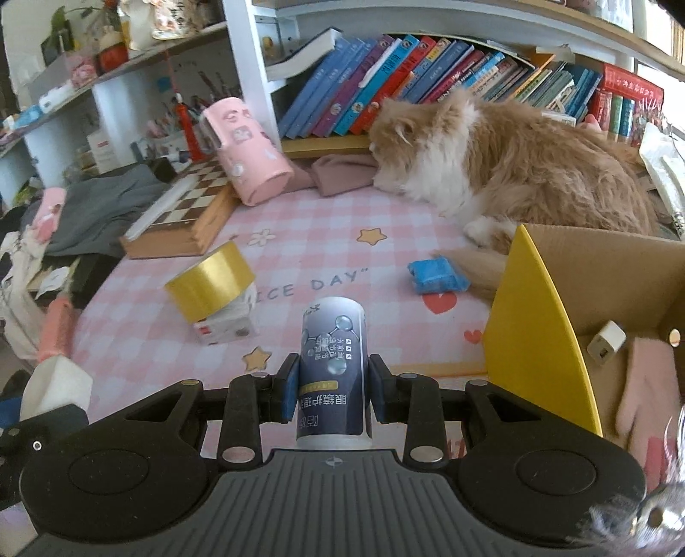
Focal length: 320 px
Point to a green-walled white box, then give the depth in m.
I'd need a view that shows the green-walled white box, and this one doesn't.
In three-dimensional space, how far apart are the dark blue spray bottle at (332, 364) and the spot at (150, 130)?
~0.822 m.
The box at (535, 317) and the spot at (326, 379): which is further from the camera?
The box at (535, 317).
